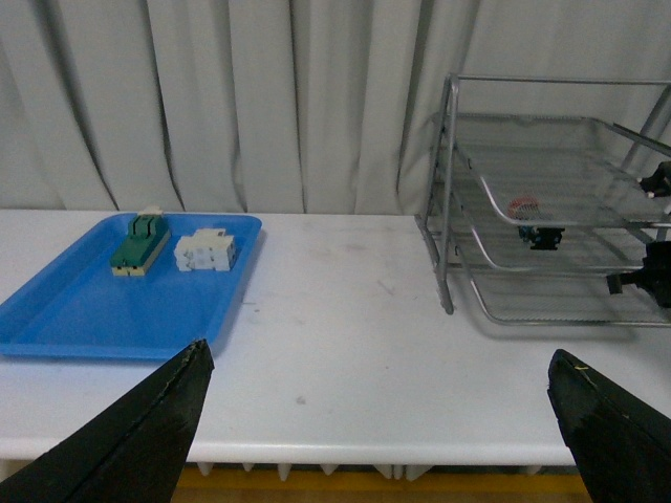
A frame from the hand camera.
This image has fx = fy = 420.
* **the green-and-cream block seen at [139, 246] width, estimated:** 2 inches
* **the white terminal block seen at [204, 253] physical width:** 3 inches
* **more remote of the rack and the flat blue tray:** The rack
